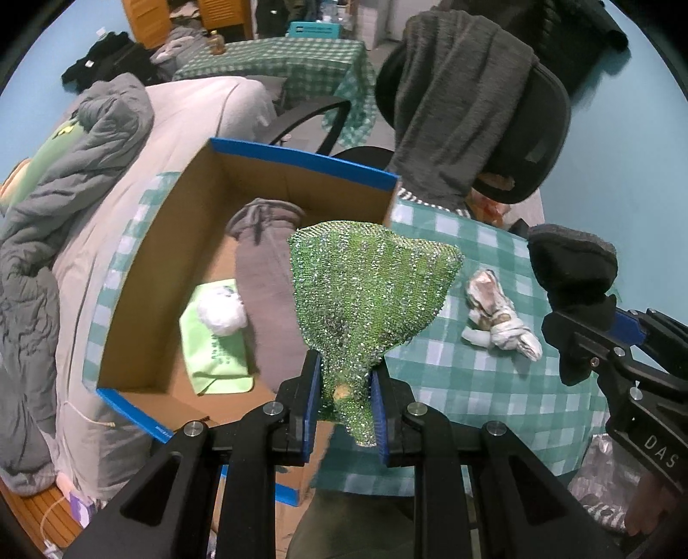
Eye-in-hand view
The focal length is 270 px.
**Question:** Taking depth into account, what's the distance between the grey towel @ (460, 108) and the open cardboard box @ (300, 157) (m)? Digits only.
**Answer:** 0.435

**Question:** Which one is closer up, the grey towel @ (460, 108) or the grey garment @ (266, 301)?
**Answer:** grey garment

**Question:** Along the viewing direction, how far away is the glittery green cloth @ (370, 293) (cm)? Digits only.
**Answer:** 10.9

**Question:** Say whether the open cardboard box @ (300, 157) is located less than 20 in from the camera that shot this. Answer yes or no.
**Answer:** Yes.

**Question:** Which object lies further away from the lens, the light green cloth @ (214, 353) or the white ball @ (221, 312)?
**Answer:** light green cloth

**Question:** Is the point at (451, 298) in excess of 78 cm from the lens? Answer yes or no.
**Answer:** No.

